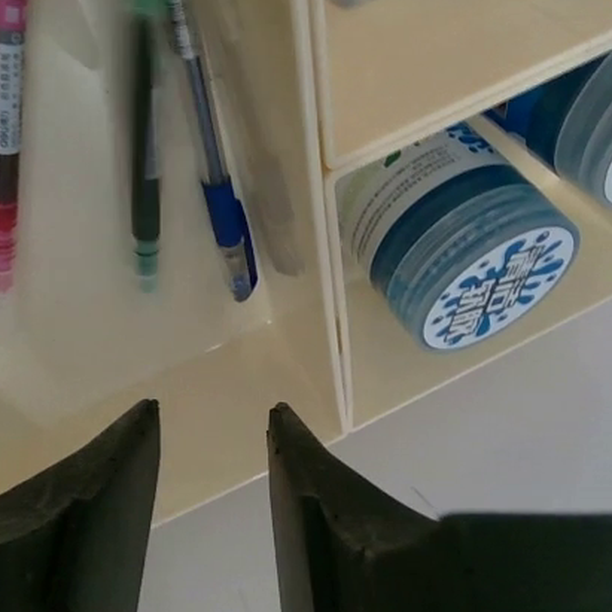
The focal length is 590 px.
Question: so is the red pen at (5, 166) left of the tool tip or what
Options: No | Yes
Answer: Yes

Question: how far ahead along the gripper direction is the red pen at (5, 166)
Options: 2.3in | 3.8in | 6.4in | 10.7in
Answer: 2.3in

